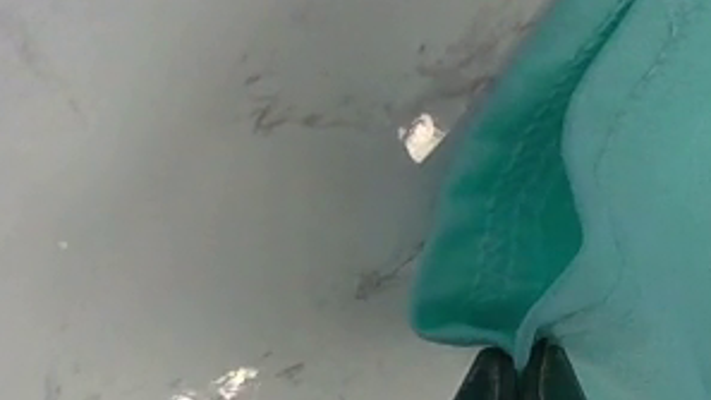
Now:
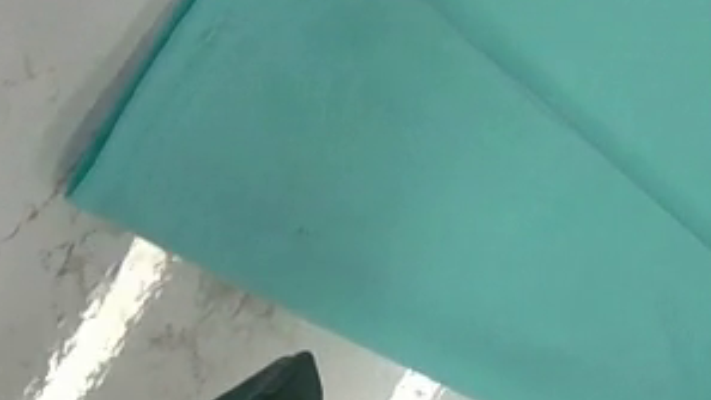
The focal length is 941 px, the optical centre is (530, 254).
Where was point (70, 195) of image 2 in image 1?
out of view
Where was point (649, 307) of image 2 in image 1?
out of view
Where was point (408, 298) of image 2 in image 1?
out of view
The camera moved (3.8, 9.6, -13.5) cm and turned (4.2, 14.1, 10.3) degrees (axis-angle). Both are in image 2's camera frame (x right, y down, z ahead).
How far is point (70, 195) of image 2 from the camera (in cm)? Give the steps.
Match in image 1: out of view, so can't triangulate
Estimated depth: about 26.3 cm
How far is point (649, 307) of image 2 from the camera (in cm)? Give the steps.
Match in image 1: out of view, so can't triangulate
Estimated depth: about 41.3 cm
